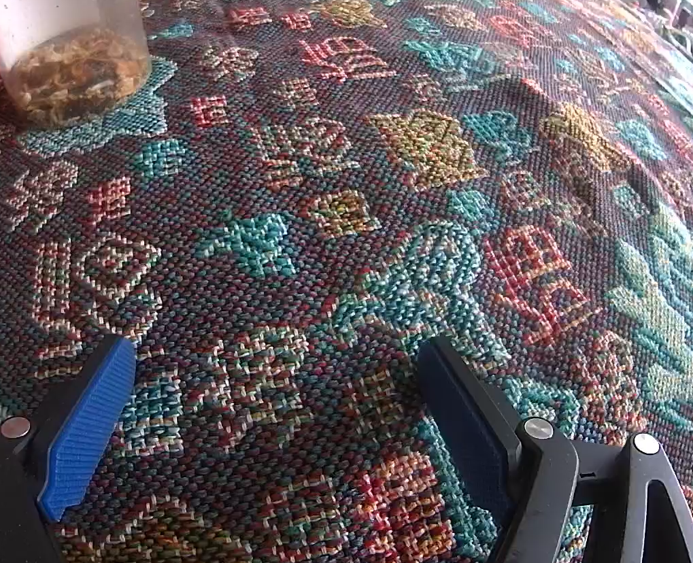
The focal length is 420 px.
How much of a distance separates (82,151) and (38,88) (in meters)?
0.043

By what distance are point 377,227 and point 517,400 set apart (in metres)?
0.079

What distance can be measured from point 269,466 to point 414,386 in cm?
4.8

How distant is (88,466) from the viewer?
74 millimetres

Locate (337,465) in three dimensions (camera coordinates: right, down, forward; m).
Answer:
(-0.001, 0.051, 0.108)

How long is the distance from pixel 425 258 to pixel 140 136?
0.437ft

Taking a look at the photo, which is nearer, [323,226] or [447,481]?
[447,481]

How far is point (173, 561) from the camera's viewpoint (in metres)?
0.086

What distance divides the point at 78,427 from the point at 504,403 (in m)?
0.092

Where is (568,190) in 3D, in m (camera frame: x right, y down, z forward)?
(0.110, -0.040, 0.181)

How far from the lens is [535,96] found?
8.24 inches

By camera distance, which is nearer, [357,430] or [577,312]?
[357,430]

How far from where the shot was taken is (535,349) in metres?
0.134

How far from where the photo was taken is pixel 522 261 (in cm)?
15.4

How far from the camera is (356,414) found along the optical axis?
0.385 feet

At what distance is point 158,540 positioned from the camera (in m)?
0.088

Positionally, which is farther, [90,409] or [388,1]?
[388,1]

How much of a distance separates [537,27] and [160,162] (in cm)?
34.0

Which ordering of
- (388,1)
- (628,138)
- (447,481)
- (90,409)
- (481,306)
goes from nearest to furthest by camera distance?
(90,409) → (447,481) → (481,306) → (628,138) → (388,1)

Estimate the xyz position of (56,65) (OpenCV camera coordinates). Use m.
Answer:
(-0.129, -0.097, 0.138)

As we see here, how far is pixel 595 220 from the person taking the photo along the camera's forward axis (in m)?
0.170

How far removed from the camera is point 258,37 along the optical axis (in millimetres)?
222

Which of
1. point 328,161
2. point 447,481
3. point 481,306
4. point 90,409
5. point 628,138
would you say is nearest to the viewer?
point 90,409
